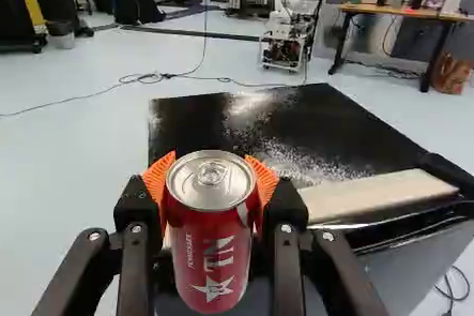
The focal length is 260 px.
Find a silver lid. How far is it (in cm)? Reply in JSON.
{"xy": [209, 179], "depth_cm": 15.2}
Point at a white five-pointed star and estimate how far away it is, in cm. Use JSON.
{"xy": [214, 289], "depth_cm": 17.2}
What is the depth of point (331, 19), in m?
3.285
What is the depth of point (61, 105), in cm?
225.8
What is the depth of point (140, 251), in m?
0.116
